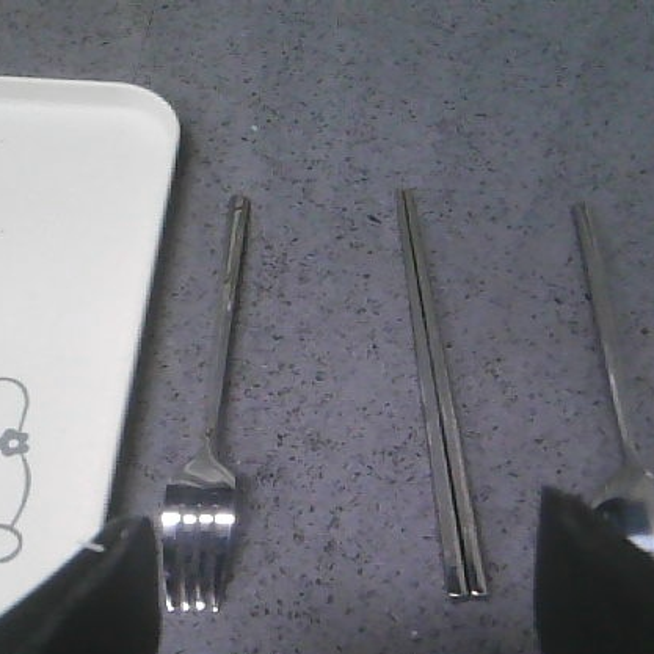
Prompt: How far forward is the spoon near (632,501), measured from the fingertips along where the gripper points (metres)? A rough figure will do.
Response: 0.15 metres.

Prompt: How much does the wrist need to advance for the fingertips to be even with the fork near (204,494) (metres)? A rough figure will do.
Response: 0.14 metres.

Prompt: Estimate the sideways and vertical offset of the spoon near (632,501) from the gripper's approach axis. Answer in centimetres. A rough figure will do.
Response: 10 centimetres right / 8 centimetres down.

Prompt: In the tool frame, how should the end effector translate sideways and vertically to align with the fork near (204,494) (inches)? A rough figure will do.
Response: 2 inches left / 3 inches down.

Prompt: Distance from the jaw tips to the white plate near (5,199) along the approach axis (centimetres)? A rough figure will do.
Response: 25 centimetres.

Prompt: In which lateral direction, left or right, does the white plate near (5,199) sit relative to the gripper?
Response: Left.

